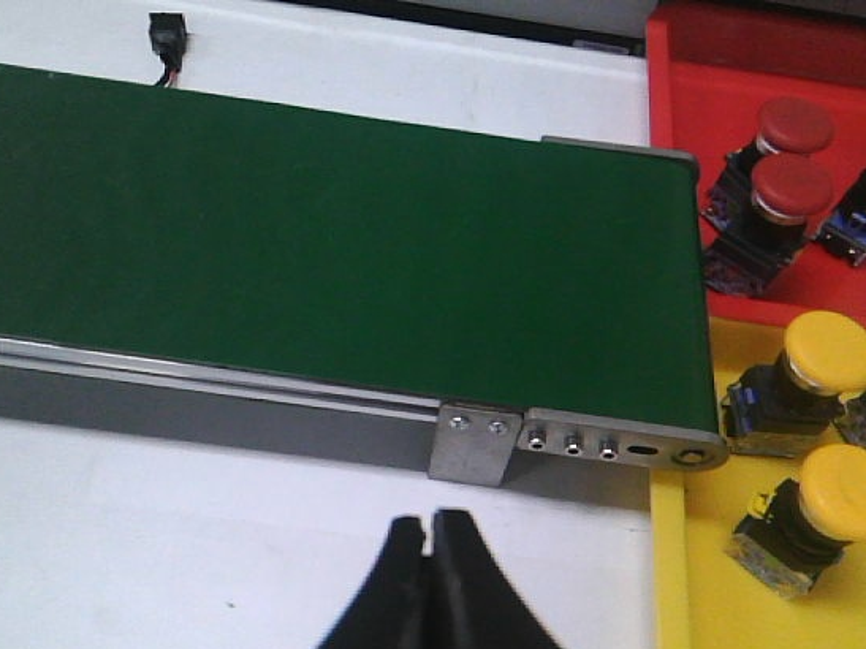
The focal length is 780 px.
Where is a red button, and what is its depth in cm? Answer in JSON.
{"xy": [795, 125], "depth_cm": 38.6}
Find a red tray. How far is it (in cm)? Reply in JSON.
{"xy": [717, 59], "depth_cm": 52.7}
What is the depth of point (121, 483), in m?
0.343
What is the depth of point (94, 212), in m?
0.331
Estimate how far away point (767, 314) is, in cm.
38.0
